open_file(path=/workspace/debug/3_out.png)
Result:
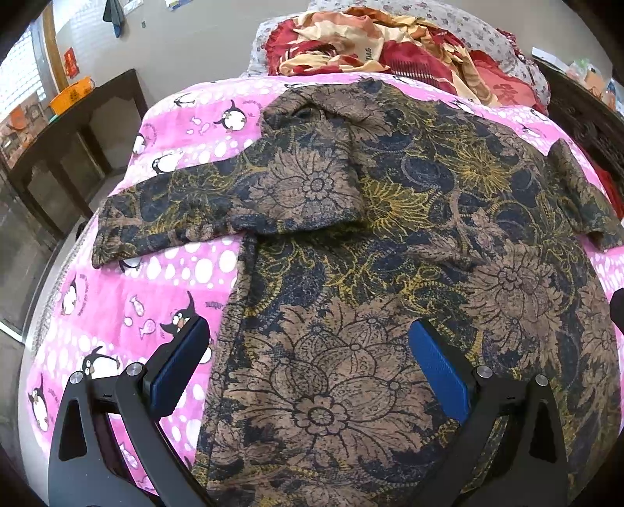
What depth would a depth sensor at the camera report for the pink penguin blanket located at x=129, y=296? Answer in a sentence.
As far as I can tell, the pink penguin blanket located at x=129, y=296 is 185mm from the camera.
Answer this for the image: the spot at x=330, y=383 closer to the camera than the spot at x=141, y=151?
yep
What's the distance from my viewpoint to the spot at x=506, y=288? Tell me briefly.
The spot at x=506, y=288 sits 156mm from the camera.
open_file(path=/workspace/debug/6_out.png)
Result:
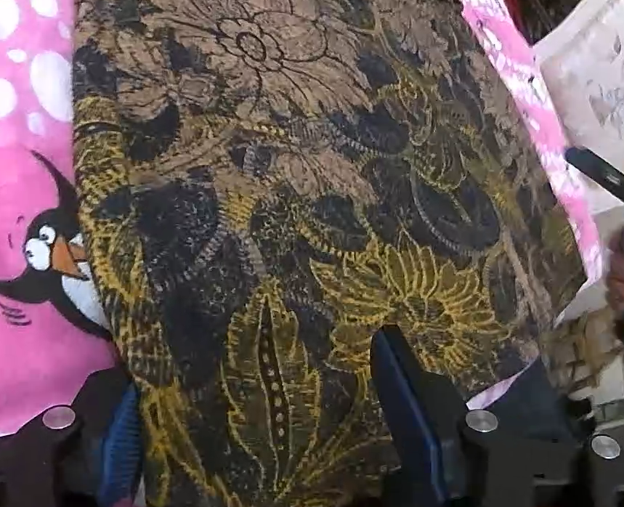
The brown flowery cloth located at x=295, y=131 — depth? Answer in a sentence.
Relative to the camera, the brown flowery cloth located at x=295, y=131 sits at a depth of 176mm.
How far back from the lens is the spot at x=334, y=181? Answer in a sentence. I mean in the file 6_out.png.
Along the camera's viewing axis, the spot at x=334, y=181 is 180mm out.
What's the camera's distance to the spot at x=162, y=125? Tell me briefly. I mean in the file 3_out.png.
The spot at x=162, y=125 appears at a camera distance of 293mm.
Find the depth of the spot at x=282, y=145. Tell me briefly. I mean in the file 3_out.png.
The camera is separated from the spot at x=282, y=145 by 238mm.
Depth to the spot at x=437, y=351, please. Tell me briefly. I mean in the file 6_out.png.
The spot at x=437, y=351 sits 180mm from the camera.
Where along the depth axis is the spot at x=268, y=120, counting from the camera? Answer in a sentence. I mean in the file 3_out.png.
In camera coordinates, the spot at x=268, y=120 has a depth of 249mm.
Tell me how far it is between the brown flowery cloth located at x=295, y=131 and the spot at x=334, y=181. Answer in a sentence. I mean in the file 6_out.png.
The brown flowery cloth located at x=295, y=131 and the spot at x=334, y=181 sit about 26mm from each other.
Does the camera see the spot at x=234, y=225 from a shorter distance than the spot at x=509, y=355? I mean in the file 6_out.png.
yep
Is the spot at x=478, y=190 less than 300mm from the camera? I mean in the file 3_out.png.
yep
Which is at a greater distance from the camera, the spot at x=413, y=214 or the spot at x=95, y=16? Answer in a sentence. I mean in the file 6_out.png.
Of the pair the spot at x=413, y=214 and the spot at x=95, y=16, the one farther out is the spot at x=413, y=214.
